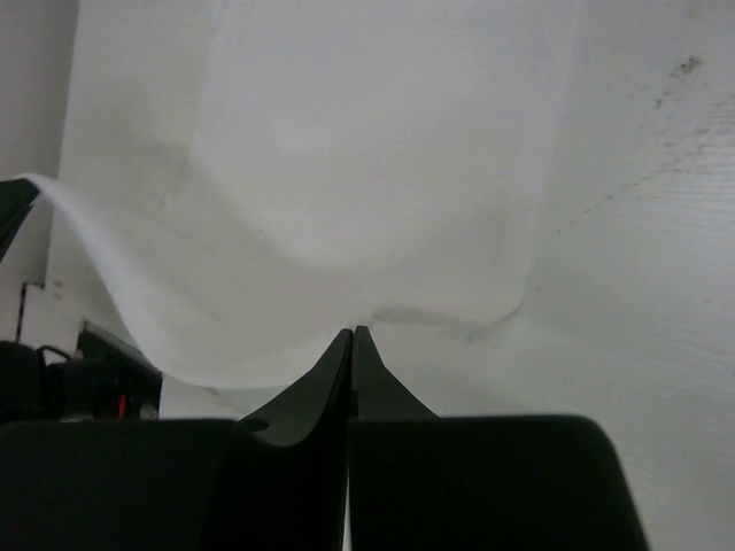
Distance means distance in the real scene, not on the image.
The direct distance between the spot at pixel (49, 385) and the spot at pixel (583, 211) works out to 19.0 inches.
Along the camera's viewing axis, the spot at pixel (577, 94) is 9.2 inches out.
From the spot at pixel (25, 140) to the spot at pixel (370, 216) it is 24.4 inches.
Compared with the spot at pixel (583, 211), the spot at pixel (25, 140) is farther from the lens by 16.3 inches.
